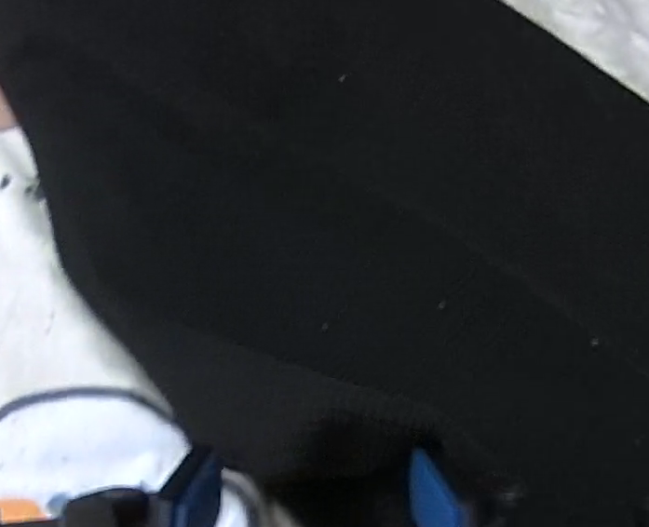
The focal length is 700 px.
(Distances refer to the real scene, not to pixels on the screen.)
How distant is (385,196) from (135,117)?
10.6 cm

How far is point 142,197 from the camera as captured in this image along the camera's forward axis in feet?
0.807

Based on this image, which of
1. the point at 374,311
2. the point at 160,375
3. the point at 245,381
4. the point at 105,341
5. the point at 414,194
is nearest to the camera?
the point at 245,381

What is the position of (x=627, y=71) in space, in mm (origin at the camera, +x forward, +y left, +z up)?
(424, -204, 132)

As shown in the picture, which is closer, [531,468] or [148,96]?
[531,468]

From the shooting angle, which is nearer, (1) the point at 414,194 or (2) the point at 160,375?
(2) the point at 160,375

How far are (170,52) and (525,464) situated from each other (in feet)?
0.736

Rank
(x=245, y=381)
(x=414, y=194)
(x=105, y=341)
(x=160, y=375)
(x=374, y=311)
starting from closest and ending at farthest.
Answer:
1. (x=245, y=381)
2. (x=160, y=375)
3. (x=105, y=341)
4. (x=374, y=311)
5. (x=414, y=194)

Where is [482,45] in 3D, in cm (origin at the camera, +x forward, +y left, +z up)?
(36.8, -8.9, 12.3)

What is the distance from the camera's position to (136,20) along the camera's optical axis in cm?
29.7

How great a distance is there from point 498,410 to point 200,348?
0.358 ft

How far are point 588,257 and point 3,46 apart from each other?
0.901 feet

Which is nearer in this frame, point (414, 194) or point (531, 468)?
point (531, 468)

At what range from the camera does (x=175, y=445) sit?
0.655ft

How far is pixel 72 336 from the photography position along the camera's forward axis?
0.215 metres

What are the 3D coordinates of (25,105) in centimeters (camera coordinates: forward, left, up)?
(25.5, 12.0, 6.5)

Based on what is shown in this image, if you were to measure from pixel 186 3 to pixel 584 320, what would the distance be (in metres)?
0.236

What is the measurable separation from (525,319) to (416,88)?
0.135 m

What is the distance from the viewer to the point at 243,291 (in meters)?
0.235

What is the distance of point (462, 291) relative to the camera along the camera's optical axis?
0.863 ft

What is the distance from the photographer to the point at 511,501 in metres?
0.098

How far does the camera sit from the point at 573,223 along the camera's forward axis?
1.004 ft

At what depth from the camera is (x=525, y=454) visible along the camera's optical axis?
0.735 ft
